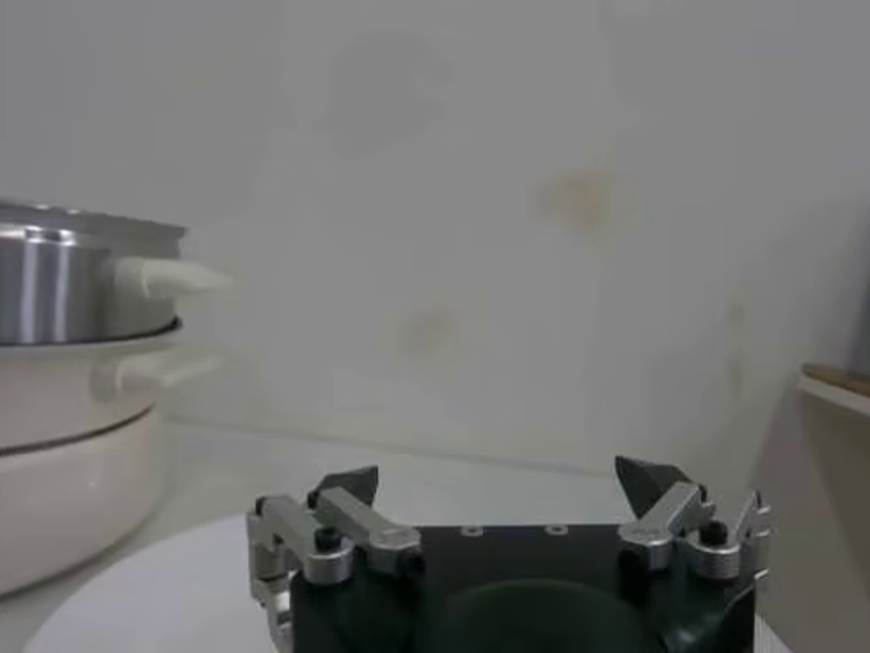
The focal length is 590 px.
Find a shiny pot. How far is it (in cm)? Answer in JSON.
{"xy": [20, 272], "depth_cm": 29.7}
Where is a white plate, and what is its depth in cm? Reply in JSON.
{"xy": [167, 604], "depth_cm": 32.1}
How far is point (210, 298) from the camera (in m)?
0.667
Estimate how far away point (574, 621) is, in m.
0.122
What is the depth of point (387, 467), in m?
0.621
